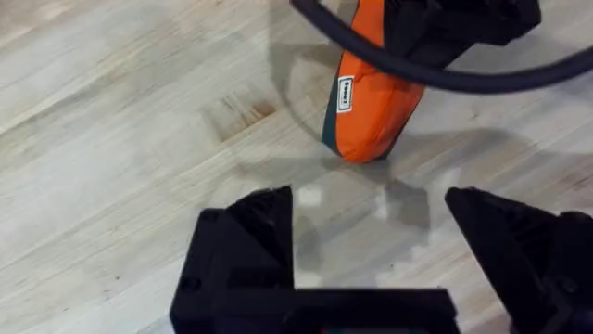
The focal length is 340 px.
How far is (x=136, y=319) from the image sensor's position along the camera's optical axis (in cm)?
37.7

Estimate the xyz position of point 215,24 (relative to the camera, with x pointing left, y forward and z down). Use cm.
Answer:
(9.2, 39.6, -17.1)

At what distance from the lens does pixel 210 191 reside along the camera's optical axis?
385 millimetres

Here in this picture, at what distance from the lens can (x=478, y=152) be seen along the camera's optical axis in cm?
38.5

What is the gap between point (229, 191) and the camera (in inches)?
15.14

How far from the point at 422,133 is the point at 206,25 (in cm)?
28.1

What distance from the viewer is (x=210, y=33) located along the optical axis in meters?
0.40

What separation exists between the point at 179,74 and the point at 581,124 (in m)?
0.47

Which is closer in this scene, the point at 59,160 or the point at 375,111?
the point at 375,111

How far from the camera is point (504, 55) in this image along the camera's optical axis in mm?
392

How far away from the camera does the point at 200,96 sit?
0.39 meters

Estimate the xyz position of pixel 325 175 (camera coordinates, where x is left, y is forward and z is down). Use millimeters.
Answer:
(-36, 385, 6)

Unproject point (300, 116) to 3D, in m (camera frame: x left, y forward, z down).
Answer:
(-0.008, 0.389, -0.062)

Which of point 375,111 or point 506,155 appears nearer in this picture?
point 375,111

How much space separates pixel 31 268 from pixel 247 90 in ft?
1.04

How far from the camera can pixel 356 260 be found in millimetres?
379

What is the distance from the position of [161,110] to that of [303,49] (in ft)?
0.59

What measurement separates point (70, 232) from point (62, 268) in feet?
0.14

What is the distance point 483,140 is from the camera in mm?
386

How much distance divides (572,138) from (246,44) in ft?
1.28
